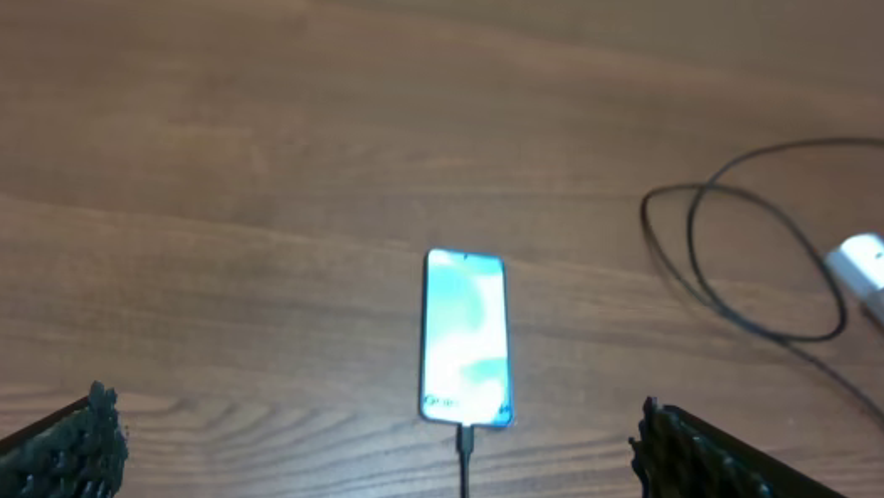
Question: In this image, is the phone at [468, 397] narrower than 4 centimeters?
Answer: No

Question: Can you tell how far the phone at [468, 397] is from the camera? Roughly is fine.
Answer: Estimated at 44 centimeters.

Question: At what distance from the camera does the white power strip at [871, 268] appear? Roughly is fine.
Answer: I'd estimate 56 centimeters.

